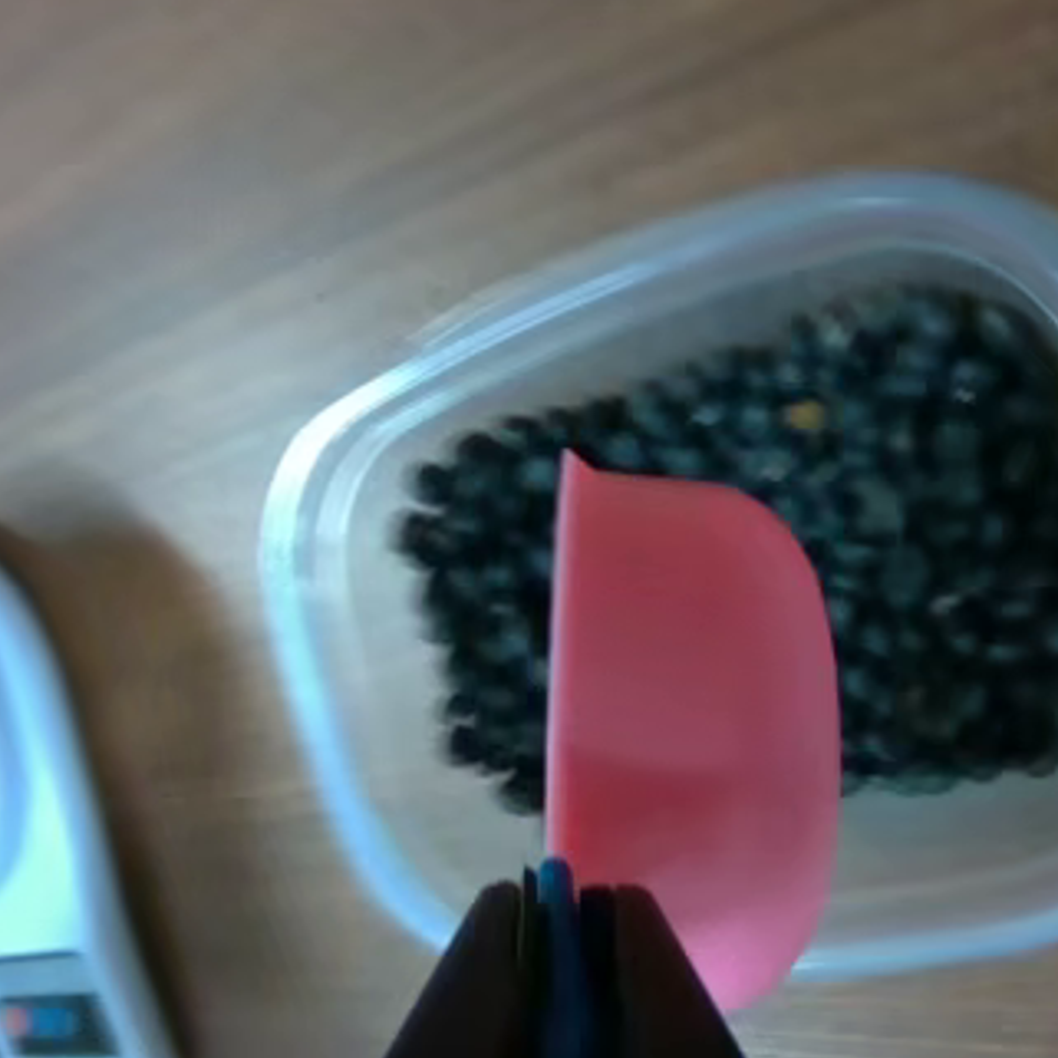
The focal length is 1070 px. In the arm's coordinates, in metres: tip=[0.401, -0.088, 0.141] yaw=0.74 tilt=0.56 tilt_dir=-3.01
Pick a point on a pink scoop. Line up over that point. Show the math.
Pink scoop: pixel (693, 660)
Where the gripper would land: (674, 838)
Error right in the picture ≈ -0.002 m
Error up in the picture ≈ 0.018 m
Picture right, in the arm's axes = (cos(yaw), sin(yaw)) = (cos(0.74), sin(0.74)) = (0.738, 0.674)
Picture up, in the arm's axes = (-sin(yaw), cos(yaw)) = (-0.674, 0.738)
Move = error right · picture right + error up · picture up = -0.002 · (0.738, 0.674) + 0.018 · (-0.674, 0.738) = (-0.014, 0.012) m
Goal = tip + move = (0.401, -0.088) + (-0.014, 0.012) = (0.387, -0.076) m
Length of the move = √((-0.014)² + 0.012²) = 0.018 m
Lined up before the move (within 0.02 m)? 0.018 < 0.02, so yes
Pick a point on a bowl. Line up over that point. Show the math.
Bowl: pixel (970, 888)
Where the gripper would land: (674, 838)
Error right in the picture ≈ 0.024 m
Error up in the picture ≈ -0.025 m
Picture right, in the arm's axes = (cos(yaw), sin(yaw)) = (cos(0.74), sin(0.74)) = (0.738, 0.674)
Picture up, in the arm's axes = (-sin(yaw), cos(yaw)) = (-0.674, 0.738)
Move = error right · picture right + error up · picture up = 0.024 · (0.738, 0.674) + (-0.025) · (-0.674, 0.738) = (0.035, -0.002) m
Goal = tip + move = (0.401, -0.088) + (0.035, -0.002) = (0.436, -0.090) m
Length of the move = √(0.035² + (-0.002)²) = 0.035 m
Lined up before the move (within 0.02 m)? 0.035 ≥ 0.02, so no
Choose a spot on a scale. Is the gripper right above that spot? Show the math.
Scale: pixel (21, 1020)
Where the gripper would land: (674, 838)
Error right in the picture ≈ -0.291 m
Error up in the picture ≈ -0.166 m
Picture right, in the arm's axes = (cos(yaw), sin(yaw)) = (cos(0.74), sin(0.74)) = (0.738, 0.674)
Picture up, in the arm's axes = (-sin(yaw), cos(yaw)) = (-0.674, 0.738)
Move = error right · picture right + error up · picture up = -0.291 · (0.738, 0.674) + (-0.166) · (-0.674, 0.738) = (-0.103, -0.319) m
Goal = tip + move = (0.401, -0.088) + (-0.103, -0.319) = (0.298, -0.407) m
Length of the move = √((-0.103)² + (-0.319)²) = 0.335 m
Lined up (within 0.02 m)? 0.335 ≥ 0.02, so no
